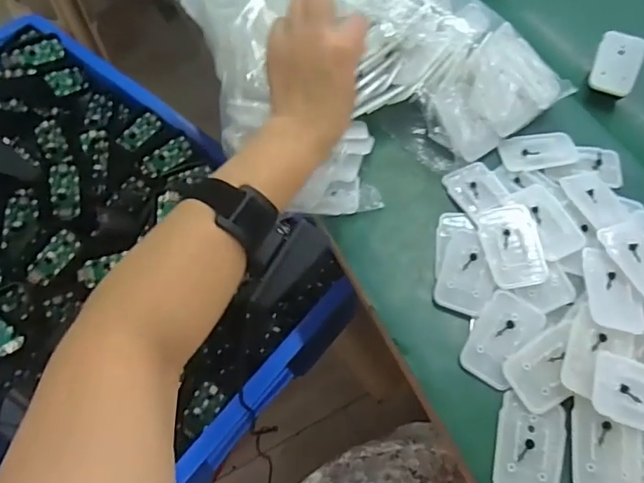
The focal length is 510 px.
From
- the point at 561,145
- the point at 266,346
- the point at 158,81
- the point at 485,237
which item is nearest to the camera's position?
the point at 485,237

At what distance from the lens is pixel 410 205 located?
1.495 feet

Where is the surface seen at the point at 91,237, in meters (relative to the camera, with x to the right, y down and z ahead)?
(-0.247, -0.005, 0.569)

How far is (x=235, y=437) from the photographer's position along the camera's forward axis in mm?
501

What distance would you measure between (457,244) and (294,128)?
164mm

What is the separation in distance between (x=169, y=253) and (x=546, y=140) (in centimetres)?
35.4

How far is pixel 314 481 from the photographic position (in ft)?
1.78

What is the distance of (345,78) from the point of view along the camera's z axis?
14.86 inches

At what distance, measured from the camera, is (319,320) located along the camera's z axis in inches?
21.06

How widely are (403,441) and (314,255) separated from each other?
241 millimetres

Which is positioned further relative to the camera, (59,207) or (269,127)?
(59,207)

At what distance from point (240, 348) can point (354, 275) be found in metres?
0.20

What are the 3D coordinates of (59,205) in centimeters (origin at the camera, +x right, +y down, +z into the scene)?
(-29.9, -4.2, 60.6)

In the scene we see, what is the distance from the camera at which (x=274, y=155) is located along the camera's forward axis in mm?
370

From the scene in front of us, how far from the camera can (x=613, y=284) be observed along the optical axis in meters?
0.39

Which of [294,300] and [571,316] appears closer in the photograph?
[571,316]

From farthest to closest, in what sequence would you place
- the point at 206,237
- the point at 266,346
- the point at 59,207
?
the point at 59,207
the point at 266,346
the point at 206,237

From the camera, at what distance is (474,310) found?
1.309 feet

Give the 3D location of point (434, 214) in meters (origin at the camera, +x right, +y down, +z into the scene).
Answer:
(0.100, -0.024, 0.449)

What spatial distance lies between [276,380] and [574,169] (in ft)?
1.14

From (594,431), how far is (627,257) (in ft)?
0.45

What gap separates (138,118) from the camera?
65.5cm

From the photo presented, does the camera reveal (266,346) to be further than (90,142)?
No
